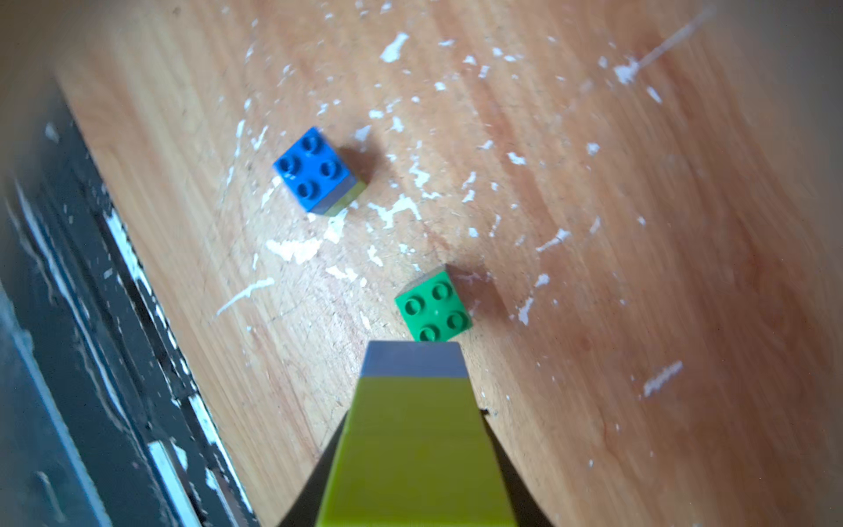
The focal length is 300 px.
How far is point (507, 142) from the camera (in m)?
0.184
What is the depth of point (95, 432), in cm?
23.4
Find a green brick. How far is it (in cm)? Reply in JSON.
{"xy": [433, 307], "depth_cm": 15.4}
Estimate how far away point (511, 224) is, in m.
0.187
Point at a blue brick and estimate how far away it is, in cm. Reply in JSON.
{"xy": [315, 169], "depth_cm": 15.9}
